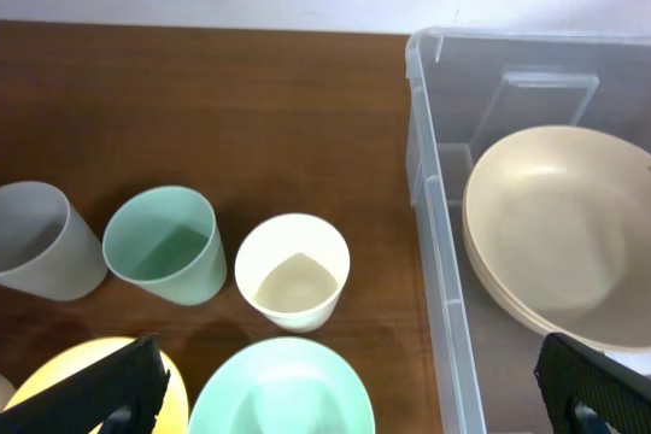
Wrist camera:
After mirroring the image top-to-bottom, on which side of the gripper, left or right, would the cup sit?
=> left
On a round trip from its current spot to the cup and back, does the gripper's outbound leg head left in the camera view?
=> yes
